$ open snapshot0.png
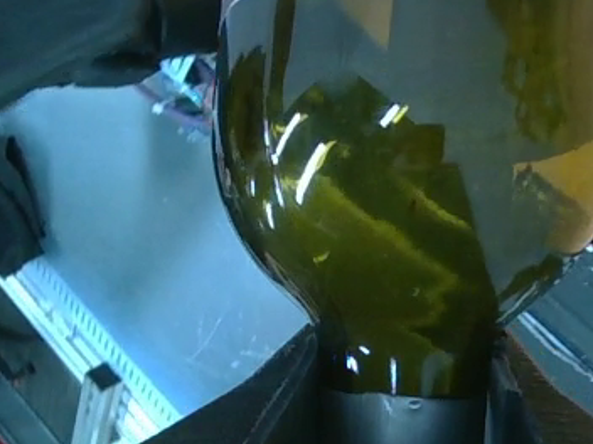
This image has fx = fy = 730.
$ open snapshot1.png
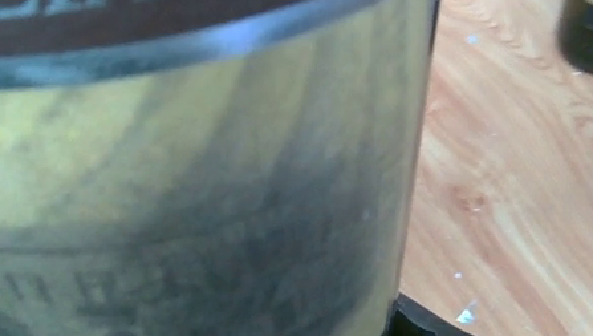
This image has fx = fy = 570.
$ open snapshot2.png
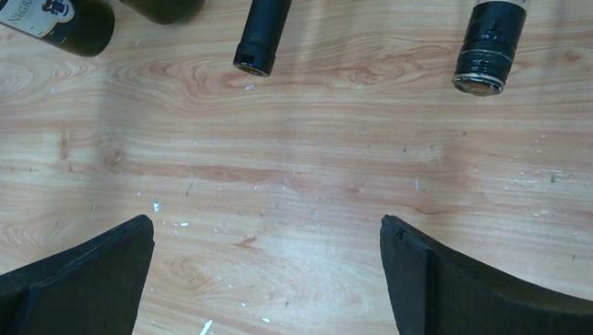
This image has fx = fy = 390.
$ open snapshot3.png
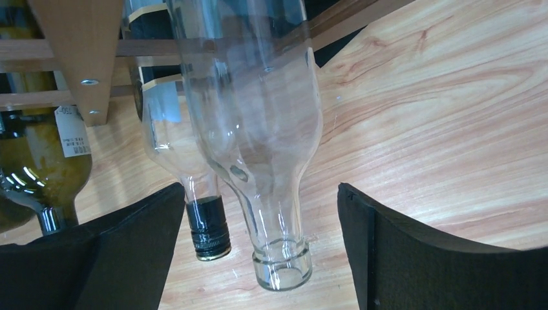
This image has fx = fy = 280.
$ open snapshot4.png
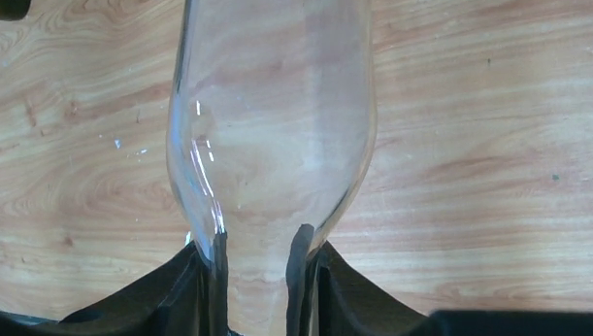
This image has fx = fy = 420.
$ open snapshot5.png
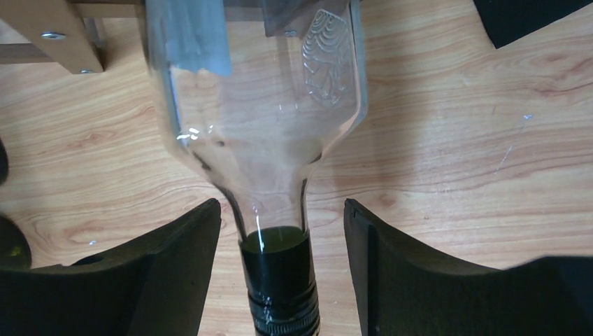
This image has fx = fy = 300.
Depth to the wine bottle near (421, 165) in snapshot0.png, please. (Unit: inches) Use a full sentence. From where the picture was taken, the wine bottle near (421, 165) in snapshot0.png is about 4.2 in away.
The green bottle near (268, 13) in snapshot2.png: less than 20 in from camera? Yes.
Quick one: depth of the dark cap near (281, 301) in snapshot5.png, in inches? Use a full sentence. The dark cap near (281, 301) in snapshot5.png lies at roughly 4.4 in from the camera.
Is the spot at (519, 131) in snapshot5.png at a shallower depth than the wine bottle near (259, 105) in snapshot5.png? No.
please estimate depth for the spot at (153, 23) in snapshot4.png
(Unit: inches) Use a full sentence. The image puts the spot at (153, 23) in snapshot4.png at a depth of 15.6 in.
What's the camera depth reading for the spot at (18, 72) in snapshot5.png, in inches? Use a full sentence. The camera sees the spot at (18, 72) in snapshot5.png at a depth of 9.6 in.
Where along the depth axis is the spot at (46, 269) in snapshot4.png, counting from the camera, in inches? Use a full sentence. From where the picture was taken, the spot at (46, 269) in snapshot4.png is about 22.0 in away.
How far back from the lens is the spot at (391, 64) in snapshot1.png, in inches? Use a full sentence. The spot at (391, 64) in snapshot1.png is at a depth of 2.5 in.
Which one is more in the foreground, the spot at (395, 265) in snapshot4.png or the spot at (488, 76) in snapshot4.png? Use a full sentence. Comparing how far the spot at (395, 265) in snapshot4.png and the spot at (488, 76) in snapshot4.png are from the camera, the nearer is the spot at (488, 76) in snapshot4.png.
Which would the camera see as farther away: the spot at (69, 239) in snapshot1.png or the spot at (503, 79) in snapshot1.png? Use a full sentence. Looking at the spot at (69, 239) in snapshot1.png and the spot at (503, 79) in snapshot1.png, the one further back is the spot at (503, 79) in snapshot1.png.
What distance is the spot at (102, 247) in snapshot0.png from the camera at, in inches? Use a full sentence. The spot at (102, 247) in snapshot0.png appears at a camera distance of 30.3 in.
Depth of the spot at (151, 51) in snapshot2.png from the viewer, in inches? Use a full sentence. The spot at (151, 51) in snapshot2.png lies at roughly 17.1 in from the camera.
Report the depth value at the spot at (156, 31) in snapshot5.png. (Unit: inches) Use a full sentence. The spot at (156, 31) in snapshot5.png has a depth from the camera of 3.5 in.
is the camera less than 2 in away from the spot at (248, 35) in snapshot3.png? No.
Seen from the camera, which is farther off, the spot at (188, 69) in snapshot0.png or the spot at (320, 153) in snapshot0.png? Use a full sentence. Of the spot at (188, 69) in snapshot0.png and the spot at (320, 153) in snapshot0.png, the more remote from the camera is the spot at (188, 69) in snapshot0.png.
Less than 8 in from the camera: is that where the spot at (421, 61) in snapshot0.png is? Yes.
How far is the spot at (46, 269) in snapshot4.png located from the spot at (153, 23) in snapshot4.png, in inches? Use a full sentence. The straight-line distance between the spot at (46, 269) in snapshot4.png and the spot at (153, 23) in snapshot4.png is 15.2 in.
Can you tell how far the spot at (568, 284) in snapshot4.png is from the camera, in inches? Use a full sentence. The spot at (568, 284) in snapshot4.png sits 10.3 in from the camera.
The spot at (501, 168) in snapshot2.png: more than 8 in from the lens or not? Yes.
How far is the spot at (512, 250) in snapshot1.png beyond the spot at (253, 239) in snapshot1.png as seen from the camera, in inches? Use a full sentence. Relative to the spot at (253, 239) in snapshot1.png, the spot at (512, 250) in snapshot1.png is further back by 13.1 in.
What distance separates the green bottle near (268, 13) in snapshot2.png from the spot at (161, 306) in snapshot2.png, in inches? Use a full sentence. The direct distance between the green bottle near (268, 13) in snapshot2.png and the spot at (161, 306) in snapshot2.png works out to 11.8 in.
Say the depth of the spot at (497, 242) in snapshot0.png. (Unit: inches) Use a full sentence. The camera's distance to the spot at (497, 242) in snapshot0.png comes out to 4.3 in.
